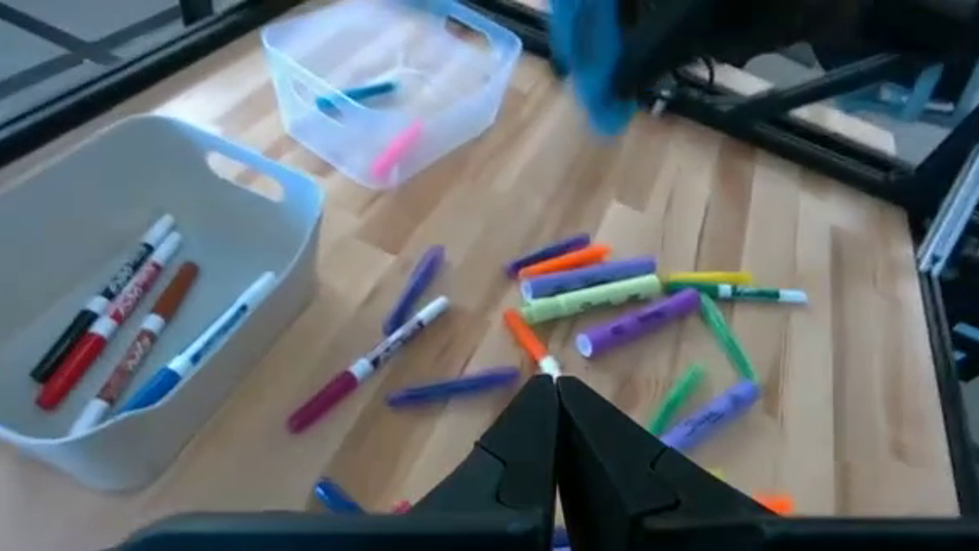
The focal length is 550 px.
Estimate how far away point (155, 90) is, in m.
0.47
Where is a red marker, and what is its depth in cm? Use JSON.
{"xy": [78, 361], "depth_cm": 30.3}
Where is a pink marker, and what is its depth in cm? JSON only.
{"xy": [408, 138], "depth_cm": 44.0}
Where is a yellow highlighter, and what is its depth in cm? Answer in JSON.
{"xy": [738, 278], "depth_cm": 47.5}
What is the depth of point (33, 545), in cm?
25.8
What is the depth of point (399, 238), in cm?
43.0
